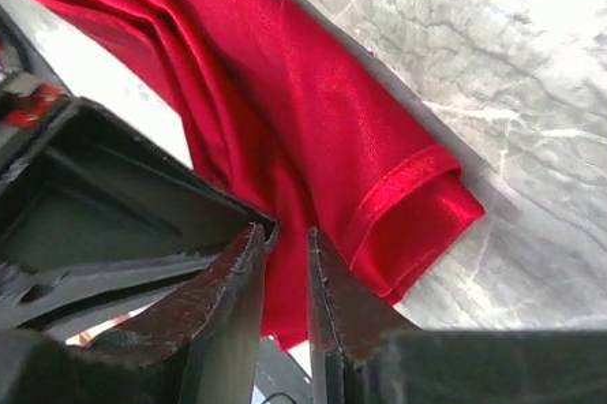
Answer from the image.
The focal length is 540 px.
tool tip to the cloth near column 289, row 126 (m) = 0.053
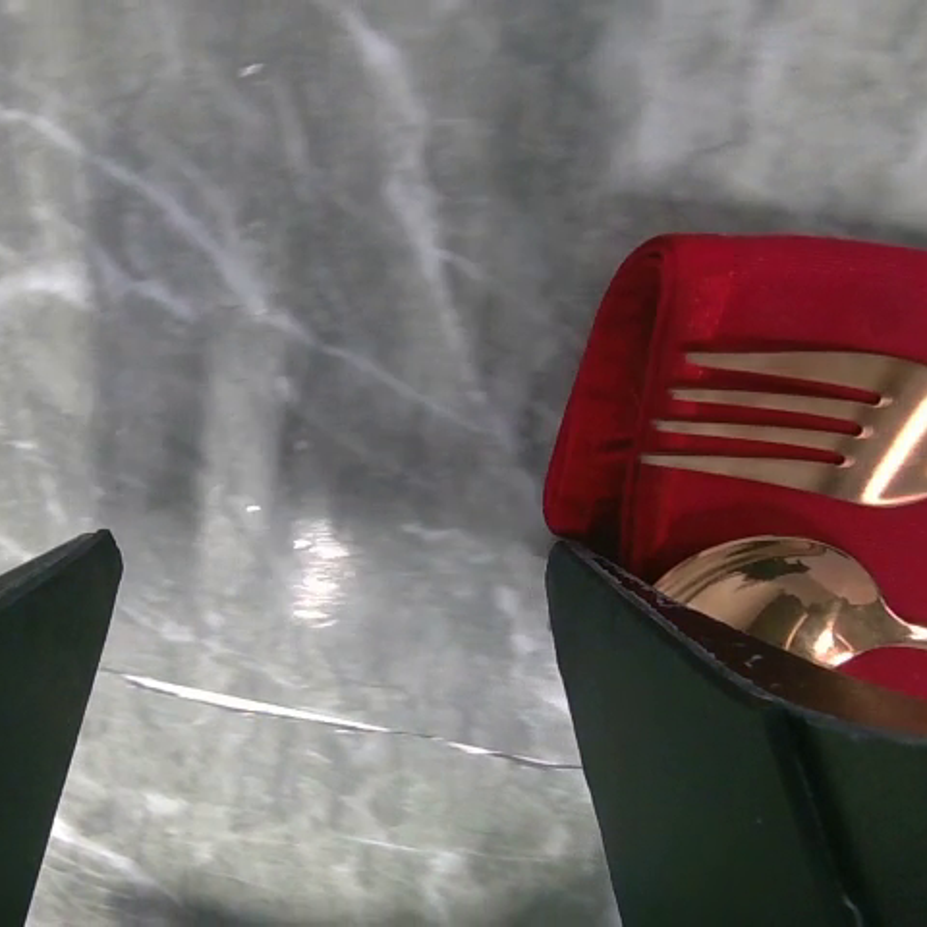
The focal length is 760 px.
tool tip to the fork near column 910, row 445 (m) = 0.103
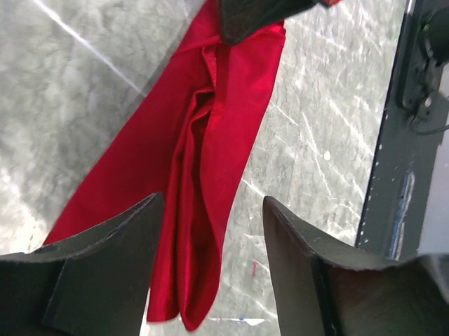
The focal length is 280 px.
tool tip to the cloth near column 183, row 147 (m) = 0.067
